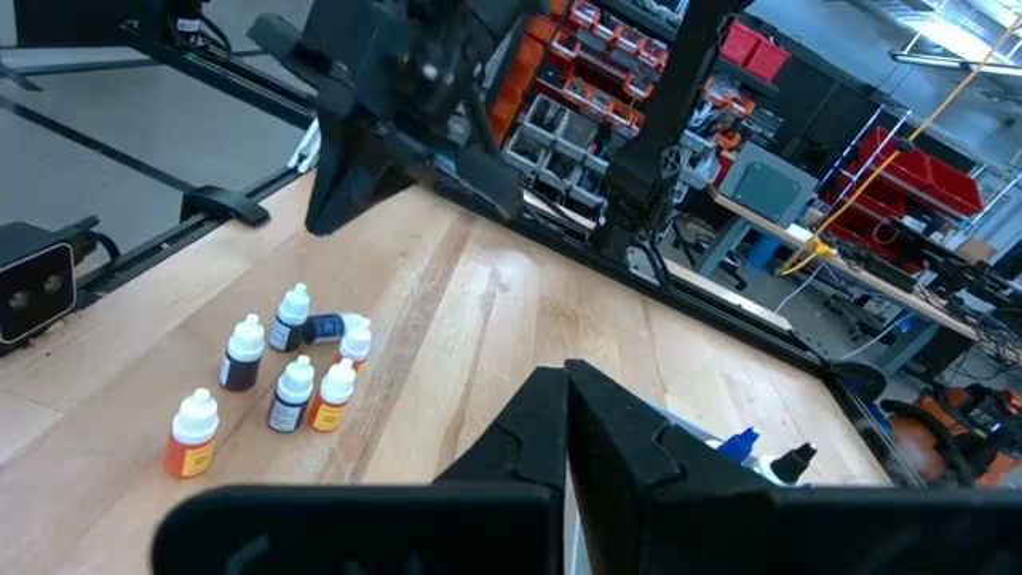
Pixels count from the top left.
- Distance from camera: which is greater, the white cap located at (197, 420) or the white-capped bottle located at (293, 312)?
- the white-capped bottle
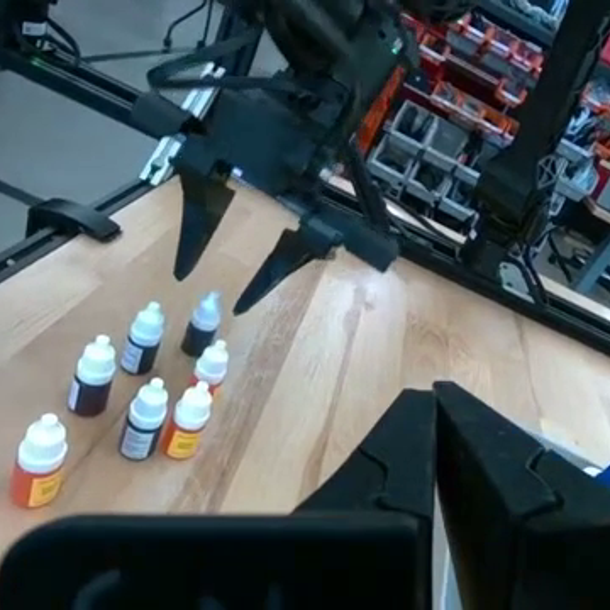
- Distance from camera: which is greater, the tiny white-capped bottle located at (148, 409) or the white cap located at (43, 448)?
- the tiny white-capped bottle
